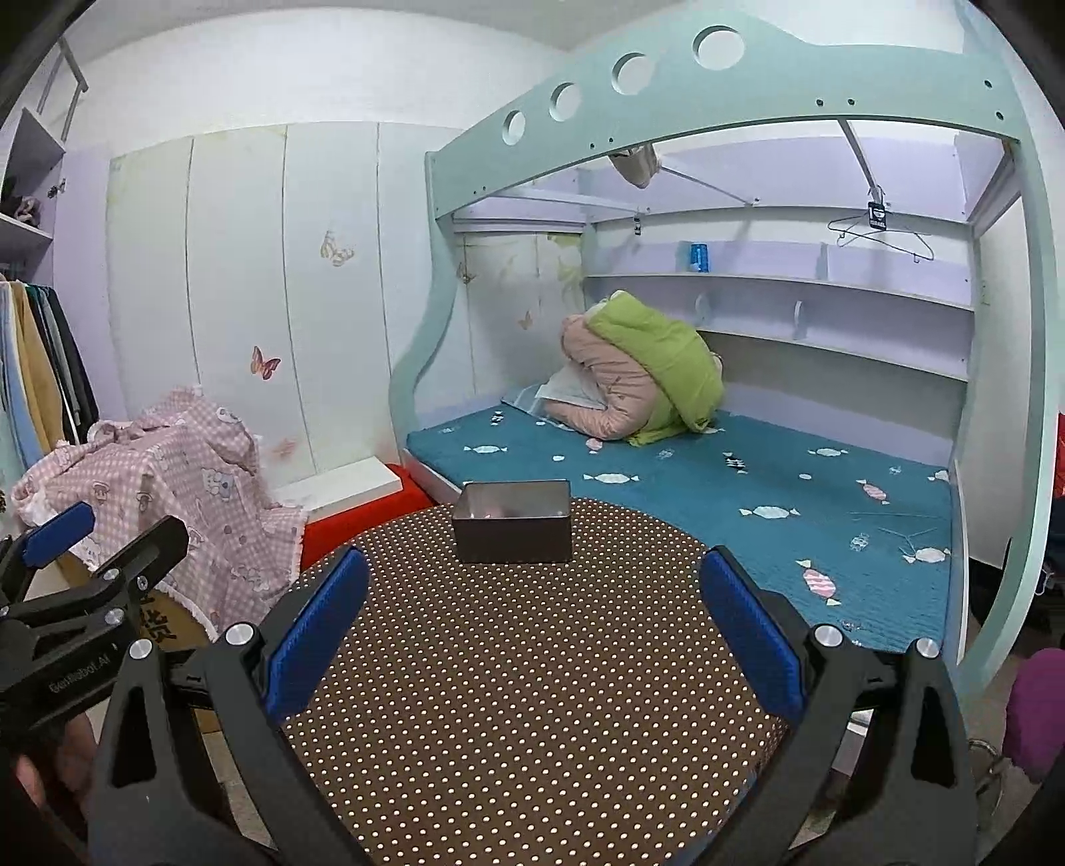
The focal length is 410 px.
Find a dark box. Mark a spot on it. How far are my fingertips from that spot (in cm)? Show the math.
Where the fingertips would meet: pixel (535, 547), depth ≈ 12.9 cm
Dark box: pixel (500, 521), depth ≈ 47.1 cm
Ahead = object depth - fingertip depth = 47.1 - 12.9 = 34.2 cm
Right of the fingertips ≈ -3.7 cm
Down from the fingertips ≈ 6.5 cm
Straight-line distance = √(ahead² + right² + down²) = √(34.2² + (-3.7)² + 6.5²) = 35.0 cm
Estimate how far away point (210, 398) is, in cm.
118.1
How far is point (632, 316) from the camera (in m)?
1.52
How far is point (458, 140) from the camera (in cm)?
124.0
